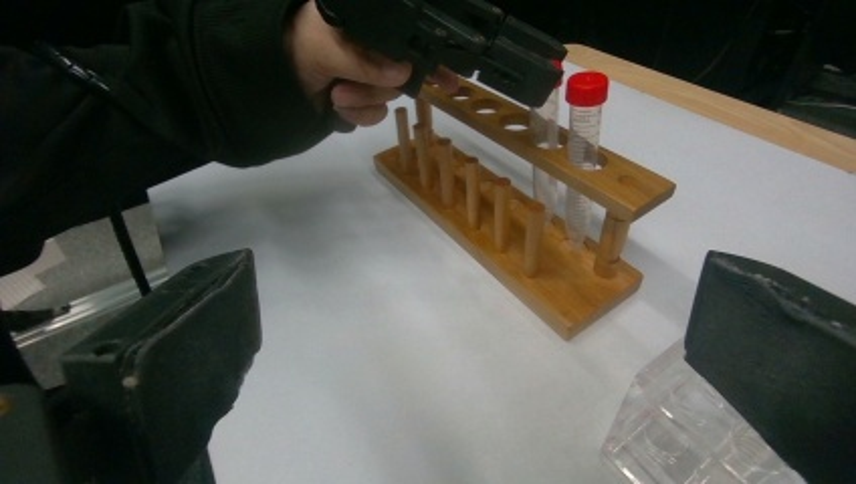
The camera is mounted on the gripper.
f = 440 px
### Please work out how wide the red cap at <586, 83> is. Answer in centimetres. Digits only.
1.9

